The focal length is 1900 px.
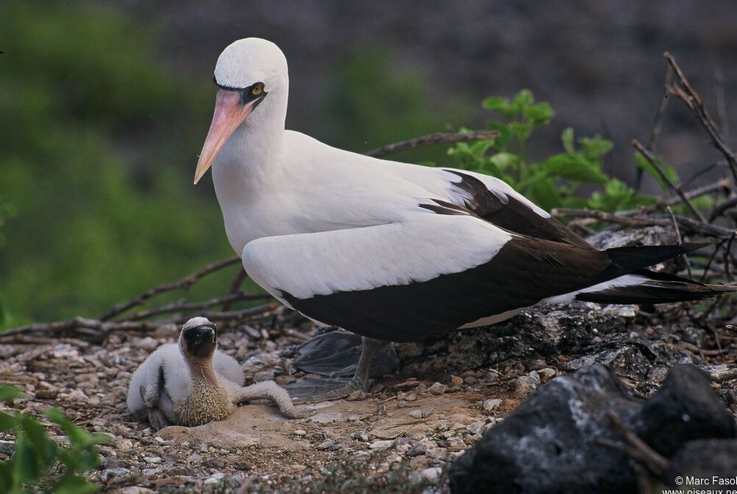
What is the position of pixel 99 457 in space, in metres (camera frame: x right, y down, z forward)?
(-1.03, 0.80, 7.24)

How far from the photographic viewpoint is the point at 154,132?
27270mm

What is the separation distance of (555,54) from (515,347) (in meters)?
18.0

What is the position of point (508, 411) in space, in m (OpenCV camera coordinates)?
(0.62, 0.73, 8.42)

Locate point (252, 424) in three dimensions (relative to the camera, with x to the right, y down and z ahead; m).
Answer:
(-0.53, 0.81, 8.69)

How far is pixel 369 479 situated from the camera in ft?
23.3

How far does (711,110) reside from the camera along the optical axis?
2269 cm

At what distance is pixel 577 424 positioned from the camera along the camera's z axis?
20.2 ft

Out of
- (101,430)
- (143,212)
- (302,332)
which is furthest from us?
(143,212)

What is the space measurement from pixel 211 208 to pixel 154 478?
1662cm

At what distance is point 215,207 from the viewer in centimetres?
2410

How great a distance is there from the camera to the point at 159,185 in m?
23.4

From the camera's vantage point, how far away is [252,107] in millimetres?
9118

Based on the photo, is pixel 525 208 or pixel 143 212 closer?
pixel 525 208

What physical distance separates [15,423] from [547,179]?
17.6ft

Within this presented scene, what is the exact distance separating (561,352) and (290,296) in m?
1.53

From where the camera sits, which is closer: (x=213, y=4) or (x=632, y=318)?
(x=632, y=318)

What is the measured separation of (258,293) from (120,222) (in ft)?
34.2

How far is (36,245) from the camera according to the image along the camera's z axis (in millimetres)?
22004

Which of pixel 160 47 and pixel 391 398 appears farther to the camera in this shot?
pixel 160 47

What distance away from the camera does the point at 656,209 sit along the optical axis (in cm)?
1152

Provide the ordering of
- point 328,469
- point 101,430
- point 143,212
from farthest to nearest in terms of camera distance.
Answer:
point 143,212 > point 101,430 > point 328,469

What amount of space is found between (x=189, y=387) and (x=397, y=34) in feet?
68.5
